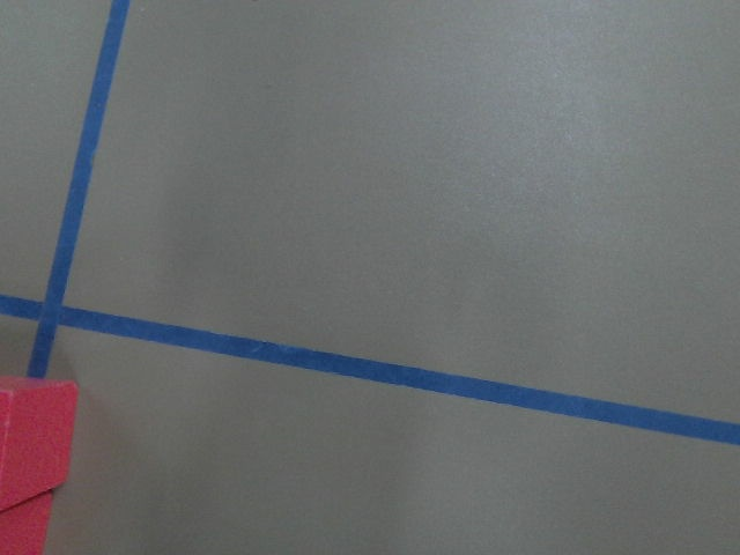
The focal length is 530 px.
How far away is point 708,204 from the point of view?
269 mm

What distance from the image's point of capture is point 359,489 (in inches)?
10.25

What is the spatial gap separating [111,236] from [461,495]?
8.74 inches

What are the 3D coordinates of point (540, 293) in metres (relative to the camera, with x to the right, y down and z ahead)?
(0.085, 0.009, 0.267)

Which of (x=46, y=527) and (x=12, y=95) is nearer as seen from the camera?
(x=46, y=527)

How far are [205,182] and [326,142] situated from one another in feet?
0.221

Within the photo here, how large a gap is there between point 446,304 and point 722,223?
144 millimetres

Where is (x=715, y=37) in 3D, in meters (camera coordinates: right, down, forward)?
(0.181, -0.125, 0.278)

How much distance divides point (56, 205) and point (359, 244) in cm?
16.4

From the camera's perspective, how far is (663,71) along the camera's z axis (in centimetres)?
27.8

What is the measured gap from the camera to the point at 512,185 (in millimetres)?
274

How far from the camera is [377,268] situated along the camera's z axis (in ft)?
0.894

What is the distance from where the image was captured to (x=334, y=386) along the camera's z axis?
0.875ft

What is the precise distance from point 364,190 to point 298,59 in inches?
3.19

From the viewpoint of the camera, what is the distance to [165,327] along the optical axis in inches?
10.79

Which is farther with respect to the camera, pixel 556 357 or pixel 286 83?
pixel 286 83

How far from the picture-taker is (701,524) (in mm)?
251

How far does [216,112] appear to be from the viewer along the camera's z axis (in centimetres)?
28.6

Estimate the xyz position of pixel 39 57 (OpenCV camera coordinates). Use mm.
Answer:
(-184, -121, 295)

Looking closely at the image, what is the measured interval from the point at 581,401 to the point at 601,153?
126 millimetres

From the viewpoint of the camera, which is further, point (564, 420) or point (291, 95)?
point (291, 95)
